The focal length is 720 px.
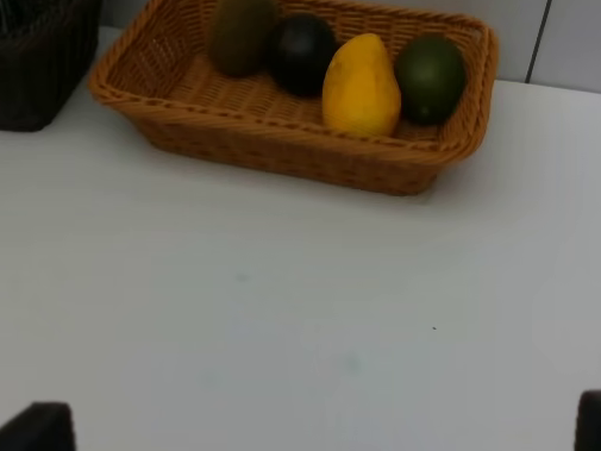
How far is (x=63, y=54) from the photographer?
60.7cm

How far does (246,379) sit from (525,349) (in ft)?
0.60

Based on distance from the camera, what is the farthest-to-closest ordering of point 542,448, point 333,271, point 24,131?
point 24,131
point 333,271
point 542,448

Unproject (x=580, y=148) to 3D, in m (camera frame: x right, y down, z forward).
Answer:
(0.238, -0.066, 0.621)

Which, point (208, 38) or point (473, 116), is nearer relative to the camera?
point (473, 116)

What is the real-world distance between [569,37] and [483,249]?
24.0cm

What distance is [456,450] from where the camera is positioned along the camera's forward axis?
0.42 meters

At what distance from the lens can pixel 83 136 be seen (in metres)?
0.62

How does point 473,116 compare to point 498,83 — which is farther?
point 498,83

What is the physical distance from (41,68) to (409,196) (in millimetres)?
307

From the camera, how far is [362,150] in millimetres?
516

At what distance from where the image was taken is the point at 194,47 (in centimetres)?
68.5

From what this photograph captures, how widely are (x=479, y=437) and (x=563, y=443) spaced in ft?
0.16

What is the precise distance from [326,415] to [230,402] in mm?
59

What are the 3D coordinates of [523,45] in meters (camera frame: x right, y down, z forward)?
(0.203, -0.164, 0.670)

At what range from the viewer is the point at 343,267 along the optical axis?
1.711 feet

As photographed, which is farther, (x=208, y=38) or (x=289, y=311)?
(x=208, y=38)

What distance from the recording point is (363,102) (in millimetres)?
556

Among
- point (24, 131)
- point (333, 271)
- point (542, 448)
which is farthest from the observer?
point (24, 131)

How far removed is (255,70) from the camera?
66.2 cm

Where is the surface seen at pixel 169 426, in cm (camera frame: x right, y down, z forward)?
(-7.8, 11.9, 42.9)

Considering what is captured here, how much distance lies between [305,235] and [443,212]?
0.11 metres

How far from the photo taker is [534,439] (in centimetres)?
42.7
